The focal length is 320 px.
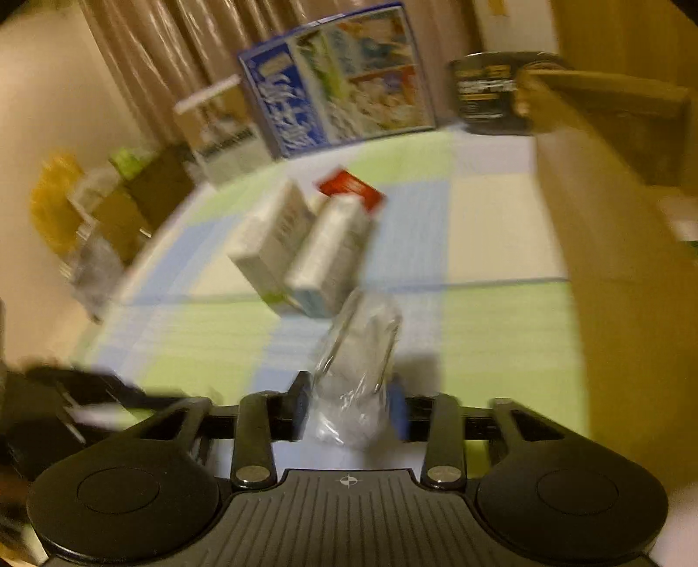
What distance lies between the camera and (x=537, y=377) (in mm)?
174

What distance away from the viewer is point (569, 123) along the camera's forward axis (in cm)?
13.5

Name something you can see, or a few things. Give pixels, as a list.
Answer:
- clear plastic container (356, 375)

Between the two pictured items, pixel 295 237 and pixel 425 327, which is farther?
pixel 295 237

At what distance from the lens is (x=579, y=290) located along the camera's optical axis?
0.553ft

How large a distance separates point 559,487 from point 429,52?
1402mm

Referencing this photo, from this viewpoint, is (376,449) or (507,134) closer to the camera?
(376,449)

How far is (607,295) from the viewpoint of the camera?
11.7 centimetres

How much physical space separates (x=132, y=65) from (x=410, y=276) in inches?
76.15

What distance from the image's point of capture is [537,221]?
26.0cm

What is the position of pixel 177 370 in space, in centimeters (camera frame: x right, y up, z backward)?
(-16.2, -6.6, -27.8)

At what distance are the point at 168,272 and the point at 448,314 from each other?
1.239 feet

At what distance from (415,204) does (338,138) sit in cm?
25.5

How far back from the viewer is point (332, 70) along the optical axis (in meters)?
0.407

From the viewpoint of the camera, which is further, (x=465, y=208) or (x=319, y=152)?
(x=319, y=152)

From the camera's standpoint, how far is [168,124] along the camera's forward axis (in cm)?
141.6

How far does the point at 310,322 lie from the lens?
0.874 ft

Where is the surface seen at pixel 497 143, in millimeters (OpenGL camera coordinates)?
(205, 215, -377)
